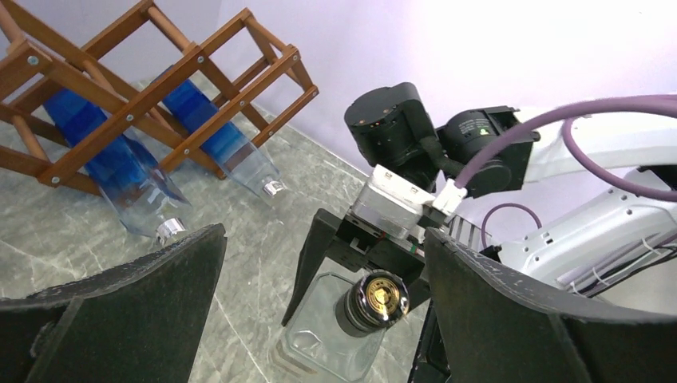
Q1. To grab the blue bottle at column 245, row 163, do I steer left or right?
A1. Left

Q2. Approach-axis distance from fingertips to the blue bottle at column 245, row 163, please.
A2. 26.9 cm

